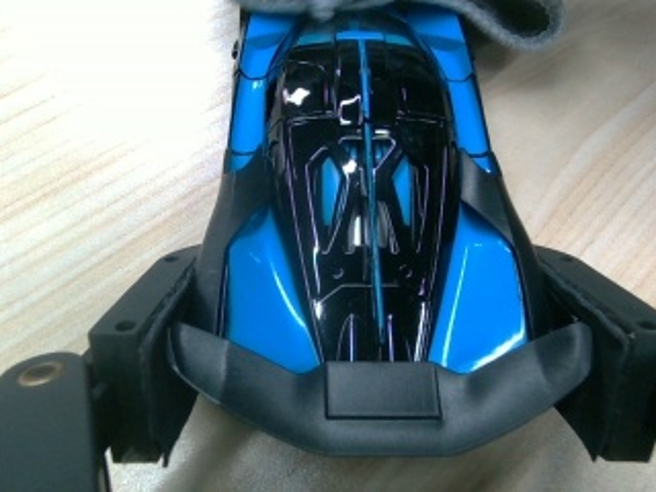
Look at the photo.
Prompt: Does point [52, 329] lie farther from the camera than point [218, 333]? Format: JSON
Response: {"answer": true}

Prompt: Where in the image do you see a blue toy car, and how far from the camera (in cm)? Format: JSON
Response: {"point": [367, 206], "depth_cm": 7.7}

